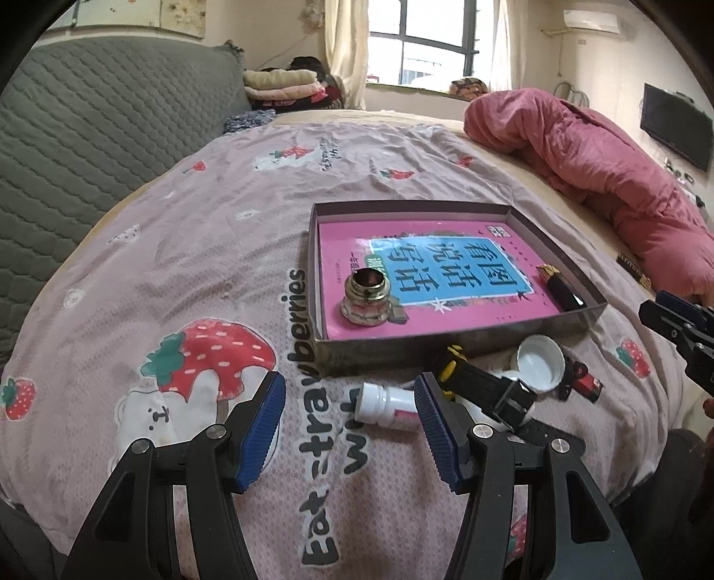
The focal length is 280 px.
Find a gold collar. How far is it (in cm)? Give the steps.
Position in the image: (368, 297)
Endpoints: (365, 268), (365, 326)
Apparent size = 326 − 268 = 58 px
Physical size ≈ 4.7 cm
Depth = focal length × physical size / apparent size = 280 × 4.7 / 58 = 22.7 cm
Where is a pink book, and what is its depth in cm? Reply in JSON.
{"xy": [429, 268], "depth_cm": 28.3}
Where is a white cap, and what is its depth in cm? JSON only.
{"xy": [538, 362], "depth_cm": 19.8}
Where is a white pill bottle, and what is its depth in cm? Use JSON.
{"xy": [384, 404], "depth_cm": 15.8}
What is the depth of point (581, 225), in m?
0.462
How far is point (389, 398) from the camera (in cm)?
15.9
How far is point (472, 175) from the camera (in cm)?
54.0
